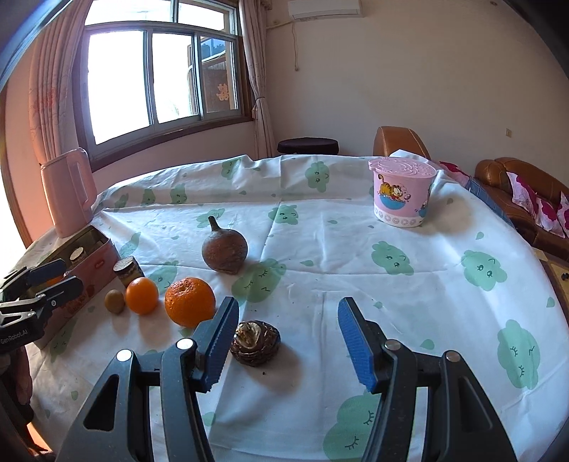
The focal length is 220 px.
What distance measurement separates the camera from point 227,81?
177.8 centimetres

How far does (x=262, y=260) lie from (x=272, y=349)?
11.5cm

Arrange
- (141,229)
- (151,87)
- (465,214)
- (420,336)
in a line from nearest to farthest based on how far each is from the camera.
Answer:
1. (420,336)
2. (465,214)
3. (141,229)
4. (151,87)

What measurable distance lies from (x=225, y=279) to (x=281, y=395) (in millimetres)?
133

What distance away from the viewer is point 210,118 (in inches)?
66.36

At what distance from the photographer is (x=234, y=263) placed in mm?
218

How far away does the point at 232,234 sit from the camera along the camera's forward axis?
0.729 ft

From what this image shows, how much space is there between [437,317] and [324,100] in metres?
2.463

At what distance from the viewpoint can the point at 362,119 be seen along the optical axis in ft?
6.372

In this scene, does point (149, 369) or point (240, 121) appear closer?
point (149, 369)

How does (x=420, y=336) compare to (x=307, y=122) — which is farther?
(x=307, y=122)

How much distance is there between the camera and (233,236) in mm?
219

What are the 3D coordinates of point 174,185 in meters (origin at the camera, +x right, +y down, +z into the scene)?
(-0.241, -0.128, 0.414)

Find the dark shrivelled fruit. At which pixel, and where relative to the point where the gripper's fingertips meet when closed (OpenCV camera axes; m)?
(254, 342), offset (-0.023, 0.030, 0.009)

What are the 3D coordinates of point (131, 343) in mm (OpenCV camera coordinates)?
(-146, 92, 151)

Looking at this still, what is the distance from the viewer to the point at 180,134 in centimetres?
136.9

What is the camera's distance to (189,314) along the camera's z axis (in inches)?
6.16

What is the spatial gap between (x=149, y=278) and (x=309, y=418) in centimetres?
23.0
